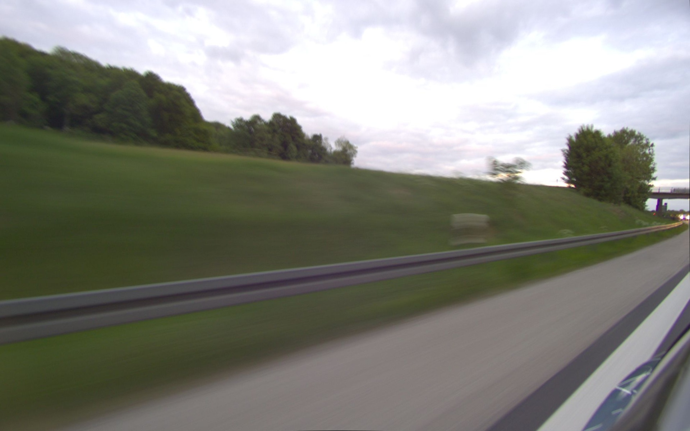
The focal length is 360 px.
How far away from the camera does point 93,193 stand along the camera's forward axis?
6742 millimetres

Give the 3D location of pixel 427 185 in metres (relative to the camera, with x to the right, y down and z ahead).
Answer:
(3.95, -1.16, 16.27)

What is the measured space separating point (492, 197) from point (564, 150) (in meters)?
30.0

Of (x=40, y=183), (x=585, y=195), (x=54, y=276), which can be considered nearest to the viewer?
(x=54, y=276)

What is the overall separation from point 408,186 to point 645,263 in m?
8.20

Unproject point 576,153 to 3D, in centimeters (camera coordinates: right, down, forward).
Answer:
(2628, -622, 3963)

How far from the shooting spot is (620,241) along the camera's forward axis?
48.4 feet

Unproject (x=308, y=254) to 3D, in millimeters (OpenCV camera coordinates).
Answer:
(-715, 918, 7950)

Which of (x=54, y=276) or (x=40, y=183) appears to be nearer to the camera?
(x=54, y=276)

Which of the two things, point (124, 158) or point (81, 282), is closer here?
point (81, 282)

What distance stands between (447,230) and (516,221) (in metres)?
5.95

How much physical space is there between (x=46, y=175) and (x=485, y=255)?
822cm

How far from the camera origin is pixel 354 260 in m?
8.42

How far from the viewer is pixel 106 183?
6.86m

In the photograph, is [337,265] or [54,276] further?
[337,265]

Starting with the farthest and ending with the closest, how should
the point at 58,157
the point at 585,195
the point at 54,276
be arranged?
the point at 585,195 → the point at 58,157 → the point at 54,276

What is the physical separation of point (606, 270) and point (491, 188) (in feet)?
38.9

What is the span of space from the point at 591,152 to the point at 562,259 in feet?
119

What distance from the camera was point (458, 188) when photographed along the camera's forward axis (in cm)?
1795

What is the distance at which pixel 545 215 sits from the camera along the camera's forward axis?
2018cm

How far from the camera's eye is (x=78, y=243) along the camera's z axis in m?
5.63

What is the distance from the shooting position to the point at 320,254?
788cm

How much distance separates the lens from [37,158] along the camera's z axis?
6914 millimetres
